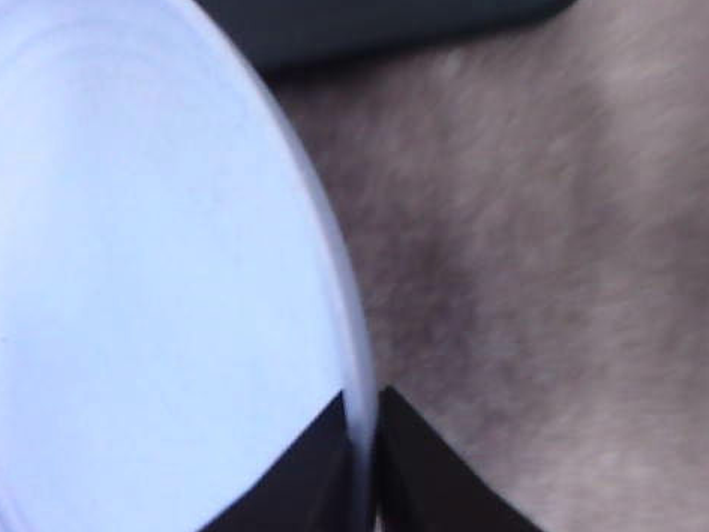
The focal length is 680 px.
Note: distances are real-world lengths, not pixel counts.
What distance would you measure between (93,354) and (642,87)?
0.157m

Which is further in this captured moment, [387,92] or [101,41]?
[387,92]

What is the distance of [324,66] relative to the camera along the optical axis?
20.6cm

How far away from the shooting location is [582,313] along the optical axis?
0.545 feet

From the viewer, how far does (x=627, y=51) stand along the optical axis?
0.537 feet

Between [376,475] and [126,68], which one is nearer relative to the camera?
[376,475]

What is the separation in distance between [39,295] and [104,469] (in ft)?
0.173

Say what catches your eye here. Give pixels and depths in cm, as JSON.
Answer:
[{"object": "plate", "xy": [98, 291], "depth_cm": 18.1}]

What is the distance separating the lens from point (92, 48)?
0.515 ft

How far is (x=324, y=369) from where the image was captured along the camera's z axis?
5.00 inches

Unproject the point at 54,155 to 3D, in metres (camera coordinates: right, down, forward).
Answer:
(-0.079, -0.029, 0.181)

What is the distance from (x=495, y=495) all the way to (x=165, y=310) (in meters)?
0.102

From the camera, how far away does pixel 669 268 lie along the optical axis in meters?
0.157

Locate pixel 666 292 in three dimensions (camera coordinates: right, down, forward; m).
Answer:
(0.072, 0.006, 0.157)

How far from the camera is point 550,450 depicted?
0.168 metres

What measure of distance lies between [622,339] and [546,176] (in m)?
0.044

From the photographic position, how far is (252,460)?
0.486ft

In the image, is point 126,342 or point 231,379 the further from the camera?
point 126,342
